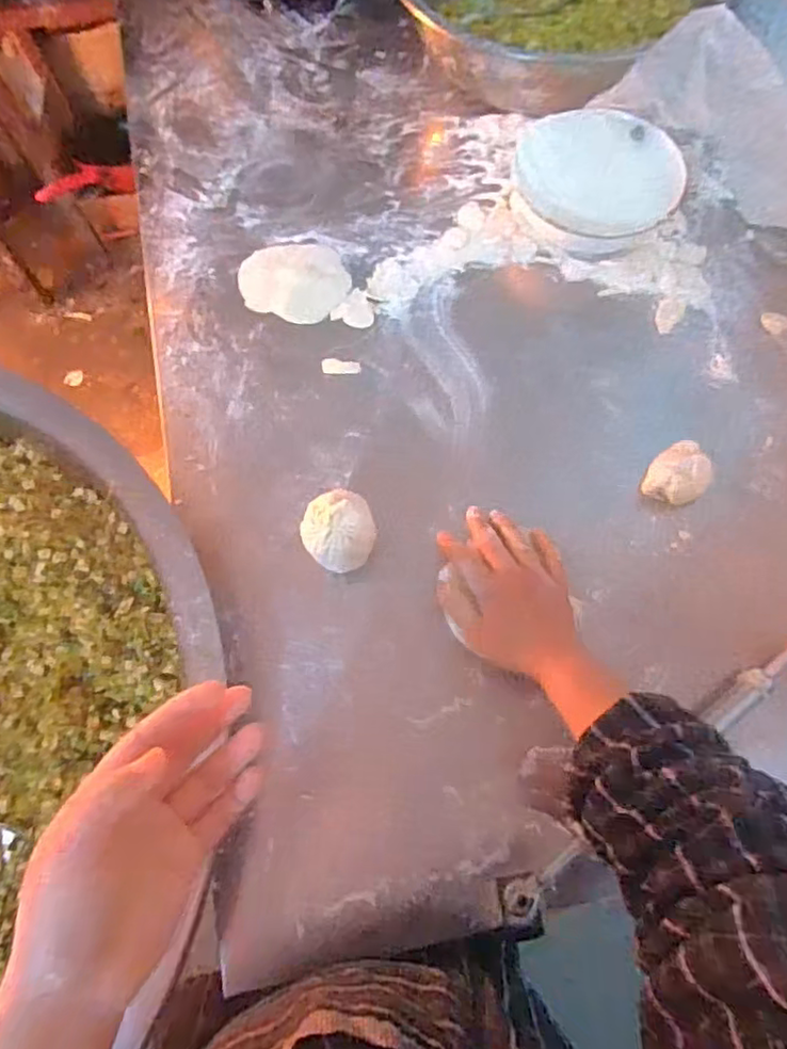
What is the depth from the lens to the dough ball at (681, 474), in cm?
59.0
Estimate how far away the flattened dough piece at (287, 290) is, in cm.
69.2
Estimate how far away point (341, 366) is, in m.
0.653
